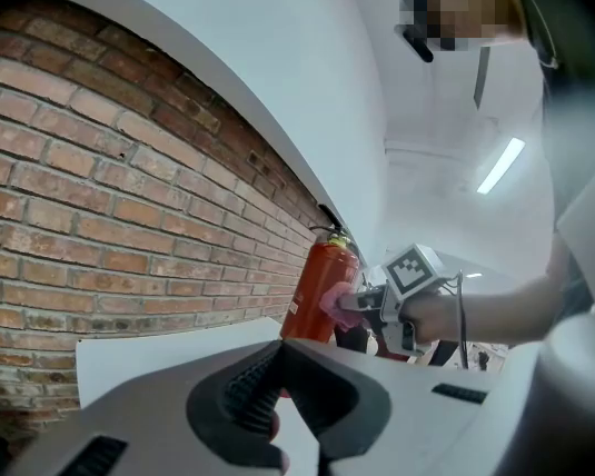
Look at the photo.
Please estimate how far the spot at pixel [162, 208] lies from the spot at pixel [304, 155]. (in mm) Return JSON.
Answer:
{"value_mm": 460}
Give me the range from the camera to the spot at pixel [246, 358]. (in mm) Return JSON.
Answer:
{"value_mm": 76}
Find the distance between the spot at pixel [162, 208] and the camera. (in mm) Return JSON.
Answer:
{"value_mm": 342}
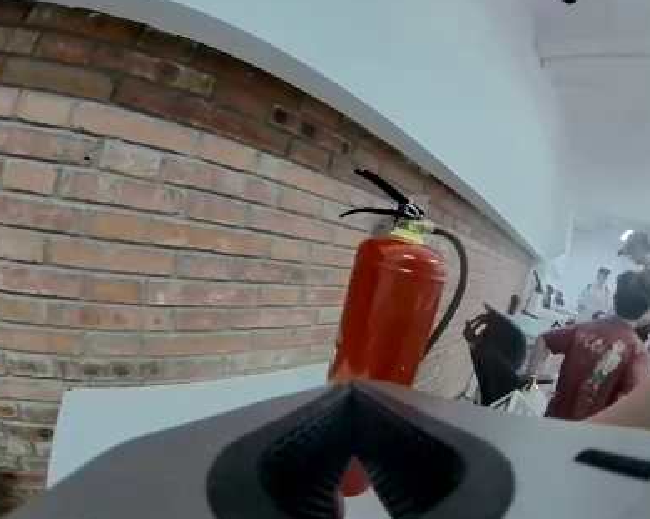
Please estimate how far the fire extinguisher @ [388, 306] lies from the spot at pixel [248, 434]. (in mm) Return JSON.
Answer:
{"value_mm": 261}
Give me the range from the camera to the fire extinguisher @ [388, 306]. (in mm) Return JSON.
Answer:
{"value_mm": 308}
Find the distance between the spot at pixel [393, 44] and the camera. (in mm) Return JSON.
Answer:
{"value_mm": 466}
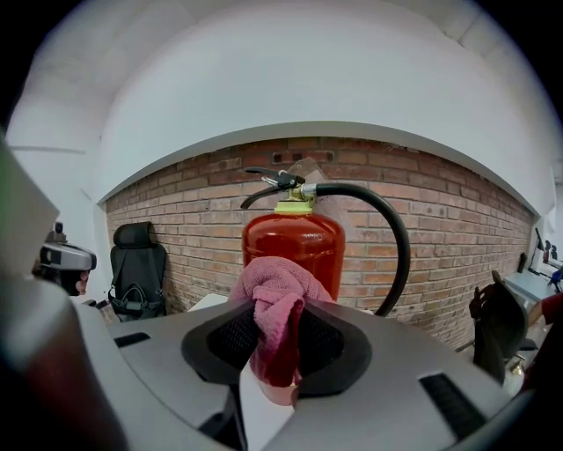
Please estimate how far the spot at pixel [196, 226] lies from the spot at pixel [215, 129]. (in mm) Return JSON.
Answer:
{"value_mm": 448}
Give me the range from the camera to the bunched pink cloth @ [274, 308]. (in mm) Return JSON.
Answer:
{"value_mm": 82}
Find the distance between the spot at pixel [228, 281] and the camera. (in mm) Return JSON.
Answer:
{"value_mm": 608}
